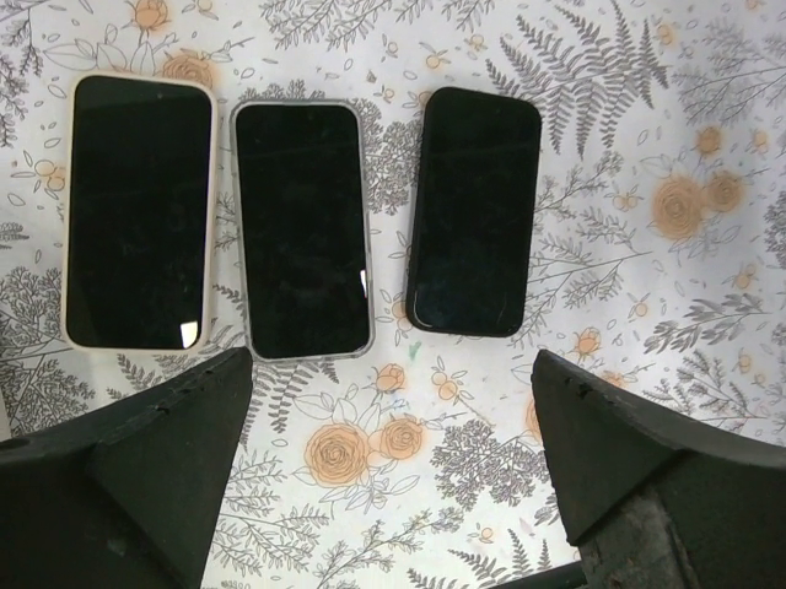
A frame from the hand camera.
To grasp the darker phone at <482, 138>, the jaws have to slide right.
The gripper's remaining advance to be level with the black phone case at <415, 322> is 10.0 cm.
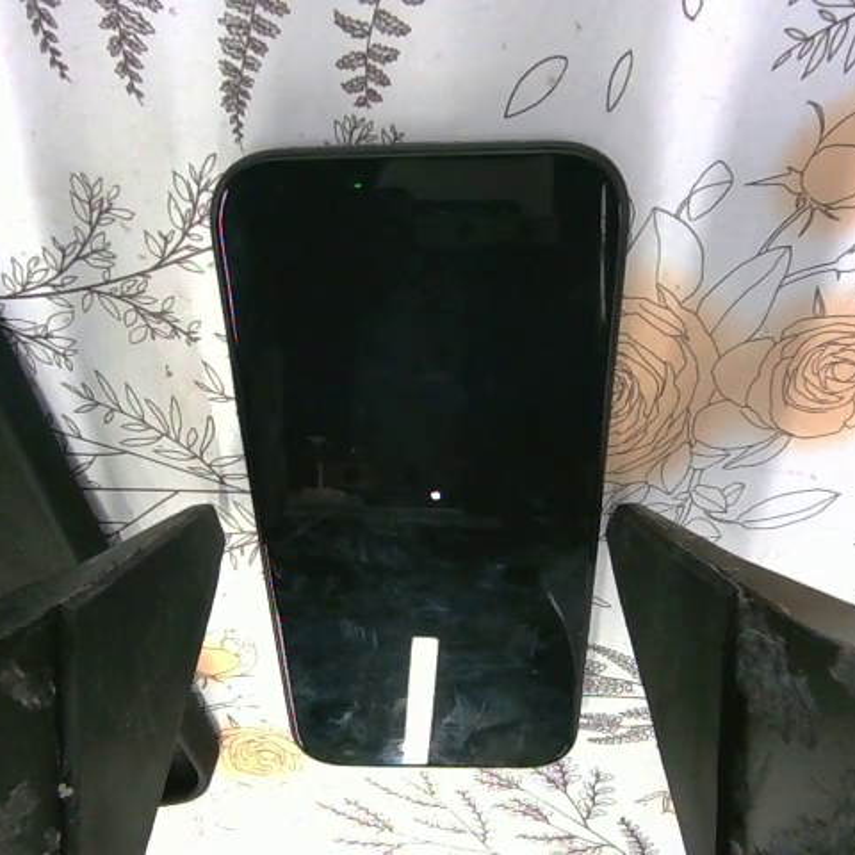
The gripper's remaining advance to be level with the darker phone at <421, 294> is 1.7 cm.
